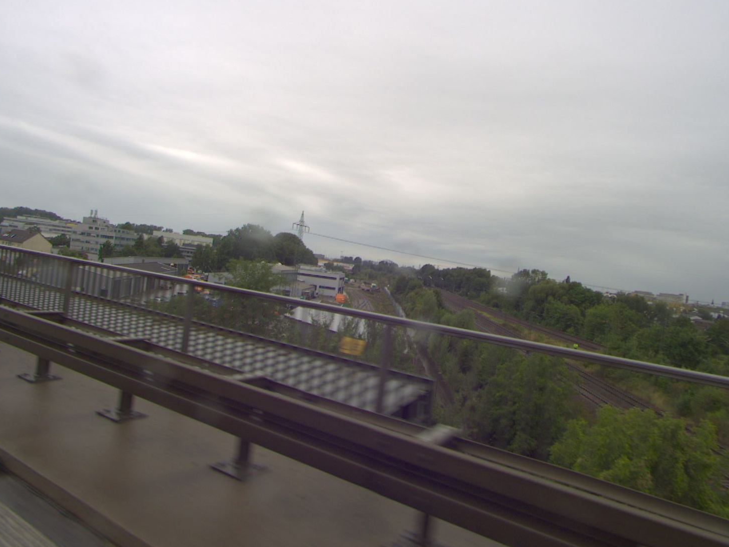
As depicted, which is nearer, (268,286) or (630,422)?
(630,422)

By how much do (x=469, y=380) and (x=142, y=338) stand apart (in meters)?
70.4

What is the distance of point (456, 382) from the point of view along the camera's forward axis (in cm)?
6654

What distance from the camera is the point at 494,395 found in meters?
48.3

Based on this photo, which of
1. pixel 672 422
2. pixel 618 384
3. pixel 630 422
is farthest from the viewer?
pixel 618 384

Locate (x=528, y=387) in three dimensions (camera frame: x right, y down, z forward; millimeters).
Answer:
(15555, 10361, 46303)

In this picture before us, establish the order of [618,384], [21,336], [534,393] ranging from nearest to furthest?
[21,336], [534,393], [618,384]

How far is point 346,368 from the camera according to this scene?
78.6ft

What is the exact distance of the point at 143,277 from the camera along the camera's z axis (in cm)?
531

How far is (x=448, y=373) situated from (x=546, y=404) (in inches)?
1371

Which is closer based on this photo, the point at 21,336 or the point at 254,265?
the point at 21,336

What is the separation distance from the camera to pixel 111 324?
22.4 ft

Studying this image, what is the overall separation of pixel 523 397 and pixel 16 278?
145ft

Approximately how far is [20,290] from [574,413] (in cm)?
4767

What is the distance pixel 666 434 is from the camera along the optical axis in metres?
26.9

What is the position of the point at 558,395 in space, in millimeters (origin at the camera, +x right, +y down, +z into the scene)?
(18511, 11140, 46532)

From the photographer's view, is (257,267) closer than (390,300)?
No

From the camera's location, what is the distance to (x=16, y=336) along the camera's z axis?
166 inches

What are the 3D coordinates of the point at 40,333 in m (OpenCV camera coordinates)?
(-2.56, 0.46, 3.93)

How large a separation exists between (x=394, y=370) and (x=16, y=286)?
21.9 meters

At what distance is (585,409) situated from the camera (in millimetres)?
49865

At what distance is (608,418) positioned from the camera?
28410 mm

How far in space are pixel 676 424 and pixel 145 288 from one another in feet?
96.0
